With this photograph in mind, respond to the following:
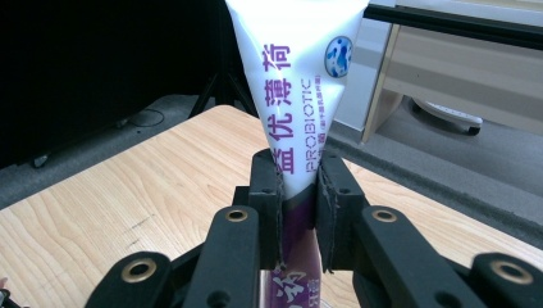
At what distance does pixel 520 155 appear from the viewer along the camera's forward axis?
1.450m

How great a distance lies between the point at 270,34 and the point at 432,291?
2.70 inches

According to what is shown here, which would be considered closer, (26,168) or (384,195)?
(384,195)

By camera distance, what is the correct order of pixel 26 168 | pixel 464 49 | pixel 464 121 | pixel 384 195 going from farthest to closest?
pixel 464 121, pixel 26 168, pixel 464 49, pixel 384 195

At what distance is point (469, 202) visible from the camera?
1.188 meters

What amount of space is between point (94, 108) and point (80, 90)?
11.1 centimetres

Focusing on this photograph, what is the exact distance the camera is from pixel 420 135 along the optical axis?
1.571 metres

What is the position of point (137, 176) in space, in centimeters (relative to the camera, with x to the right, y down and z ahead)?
(-19.3, 3.3, 40.3)

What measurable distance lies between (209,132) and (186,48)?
4.289 ft

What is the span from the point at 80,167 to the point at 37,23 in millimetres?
616

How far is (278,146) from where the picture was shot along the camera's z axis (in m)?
0.085

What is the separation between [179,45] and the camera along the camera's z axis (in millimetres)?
1568

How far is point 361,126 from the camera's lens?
1.464 meters

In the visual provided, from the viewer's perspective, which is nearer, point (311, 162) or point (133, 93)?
point (311, 162)

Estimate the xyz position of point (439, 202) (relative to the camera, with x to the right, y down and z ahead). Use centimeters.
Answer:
(72.7, 20.8, 119.1)

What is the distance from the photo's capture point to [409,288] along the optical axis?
0.049 metres

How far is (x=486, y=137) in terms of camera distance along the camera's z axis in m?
1.574

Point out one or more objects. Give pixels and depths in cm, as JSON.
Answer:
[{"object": "tube", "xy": [288, 96], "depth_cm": 8.0}]
